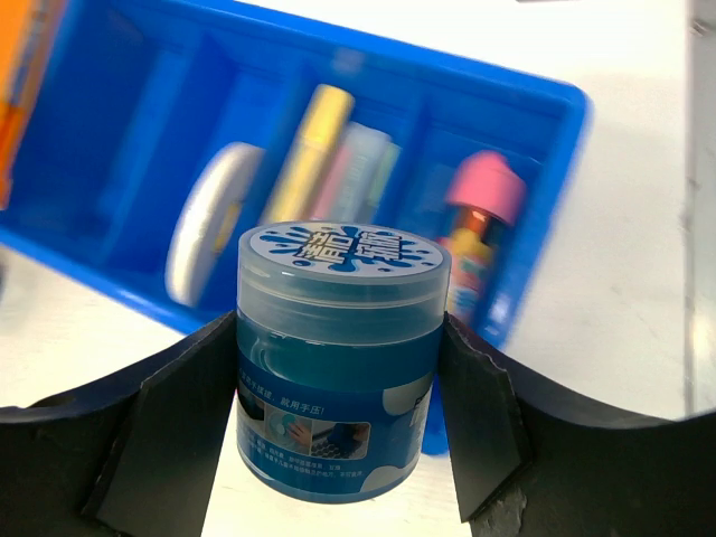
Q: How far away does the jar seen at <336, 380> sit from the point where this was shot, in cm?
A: 11.0 cm.
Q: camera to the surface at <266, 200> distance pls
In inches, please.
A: 11.4 in.
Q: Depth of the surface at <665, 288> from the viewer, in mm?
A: 276 mm.
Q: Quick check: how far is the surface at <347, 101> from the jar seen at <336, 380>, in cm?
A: 23.5 cm.
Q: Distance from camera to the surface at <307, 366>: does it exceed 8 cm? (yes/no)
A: Yes.
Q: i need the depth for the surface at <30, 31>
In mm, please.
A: 291 mm.
